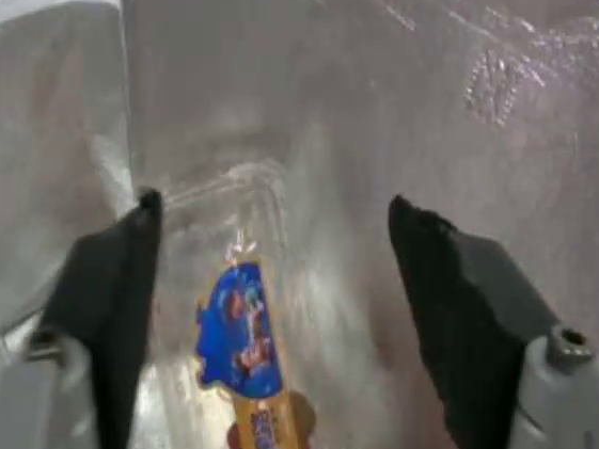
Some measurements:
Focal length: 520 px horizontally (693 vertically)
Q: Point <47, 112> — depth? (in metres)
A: 0.25 metres
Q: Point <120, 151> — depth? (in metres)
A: 0.29 metres
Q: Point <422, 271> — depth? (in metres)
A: 0.12 metres
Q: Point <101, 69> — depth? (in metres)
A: 0.25 metres
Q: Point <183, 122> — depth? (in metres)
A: 0.30 metres
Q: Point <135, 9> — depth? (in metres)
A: 0.24 metres
